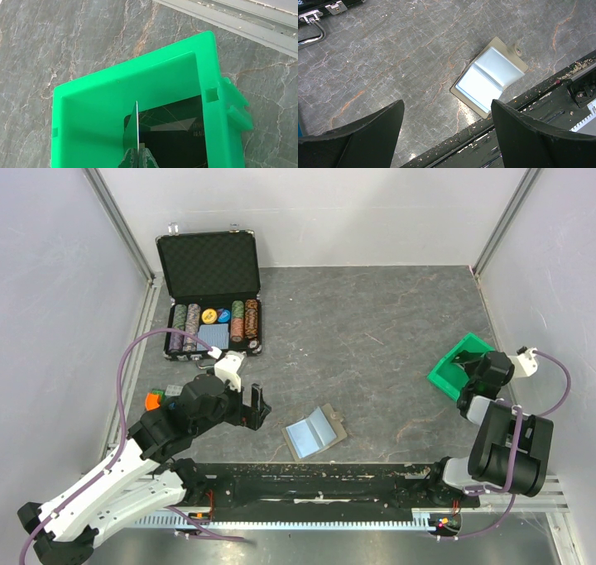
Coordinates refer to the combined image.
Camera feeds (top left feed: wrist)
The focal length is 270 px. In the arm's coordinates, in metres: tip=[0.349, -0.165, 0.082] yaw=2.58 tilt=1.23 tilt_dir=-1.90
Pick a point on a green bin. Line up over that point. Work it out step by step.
Green bin: pixel (85, 113)
Spot straight below the gripper: (180, 164)
Gap right in the image ≈ -0.055 m
Gap up in the image ≈ 0.036 m
Image right, in the arm's axes = (cos(yaw), sin(yaw)) = (cos(2.58), sin(2.58)) = (-0.846, 0.533)
Image up, in the arm's axes = (-sin(yaw), cos(yaw)) = (-0.533, -0.846)
Move = gap right × image right + gap up × image up = -0.055 × (-0.846, 0.533) + 0.036 × (-0.533, -0.846) = (0.027, -0.060) m
Goal = tip + move = (0.349, -0.165) + (0.027, -0.060) = (0.376, -0.225) m
Length of the move = √(0.027² + (-0.060)²) = 0.066 m
Lined up to begin with (within 0.02 m)? 0.066 ≥ 0.02, so no
